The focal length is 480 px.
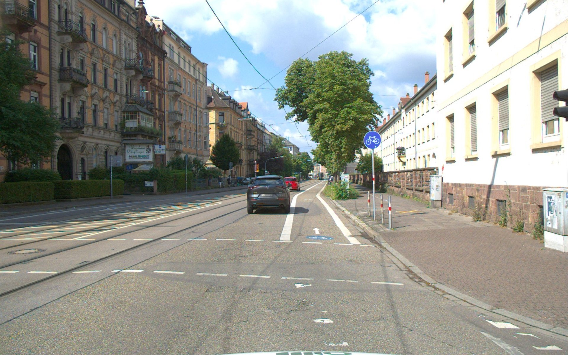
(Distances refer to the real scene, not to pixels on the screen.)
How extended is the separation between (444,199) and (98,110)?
3581 centimetres

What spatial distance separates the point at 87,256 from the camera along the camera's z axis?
9.36 m

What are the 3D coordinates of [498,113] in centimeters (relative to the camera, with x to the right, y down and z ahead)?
(582, -161, 1324)

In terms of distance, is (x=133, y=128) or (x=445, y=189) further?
(x=133, y=128)

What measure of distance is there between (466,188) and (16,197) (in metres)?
22.3

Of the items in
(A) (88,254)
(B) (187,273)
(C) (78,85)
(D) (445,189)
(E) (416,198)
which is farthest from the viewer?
(C) (78,85)

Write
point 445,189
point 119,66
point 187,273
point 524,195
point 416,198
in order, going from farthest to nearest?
point 119,66 → point 416,198 → point 445,189 → point 524,195 → point 187,273

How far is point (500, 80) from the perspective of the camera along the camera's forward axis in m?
12.8

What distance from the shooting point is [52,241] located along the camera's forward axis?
1109cm

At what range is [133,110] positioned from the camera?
49526mm

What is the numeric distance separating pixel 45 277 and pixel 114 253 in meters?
2.06

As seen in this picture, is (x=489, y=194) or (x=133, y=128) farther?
(x=133, y=128)

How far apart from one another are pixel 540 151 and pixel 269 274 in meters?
6.82

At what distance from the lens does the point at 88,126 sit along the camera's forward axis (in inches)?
1664

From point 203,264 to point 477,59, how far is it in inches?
428

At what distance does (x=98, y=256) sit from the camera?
9.46 metres

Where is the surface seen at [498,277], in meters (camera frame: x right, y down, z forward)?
(3.18, 1.48, 7.25)

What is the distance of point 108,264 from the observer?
27.3 ft

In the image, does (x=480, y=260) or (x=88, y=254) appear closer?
(x=480, y=260)

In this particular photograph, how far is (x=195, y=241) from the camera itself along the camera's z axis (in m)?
11.3

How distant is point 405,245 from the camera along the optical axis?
35.2 feet

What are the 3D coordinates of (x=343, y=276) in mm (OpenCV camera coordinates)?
(853, 1516, 7463)

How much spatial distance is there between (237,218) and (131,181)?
92.4ft
